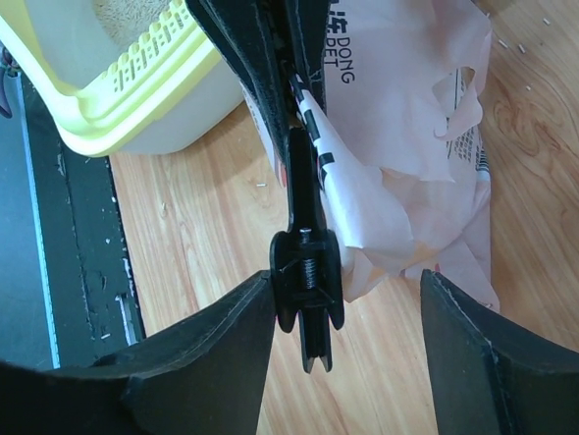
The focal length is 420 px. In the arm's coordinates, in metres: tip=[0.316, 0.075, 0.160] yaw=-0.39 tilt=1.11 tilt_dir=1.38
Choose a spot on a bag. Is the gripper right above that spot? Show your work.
Bag: at (407, 172)
Where the gripper would land: (330, 284)
Gap right in the image ≈ 0.021 m
Gap up in the image ≈ 0.050 m
Image right, in the arm's axes = (cos(yaw), sin(yaw)) = (cos(-0.39), sin(-0.39)) = (0.925, -0.380)
Image up, in the arm's axes = (-sin(yaw), cos(yaw)) = (0.380, 0.925)
Move = gap right × image right + gap up × image up = 0.021 × (0.925, -0.380) + 0.050 × (0.380, 0.925) = (0.038, 0.038) m
Target = tip + move = (0.316, 0.075) + (0.038, 0.038) = (0.354, 0.113) m
Distance to move = √(0.038² + 0.038²) = 0.054 m
Lined up (within 0.02 m)? 0.054 ≥ 0.02, so no
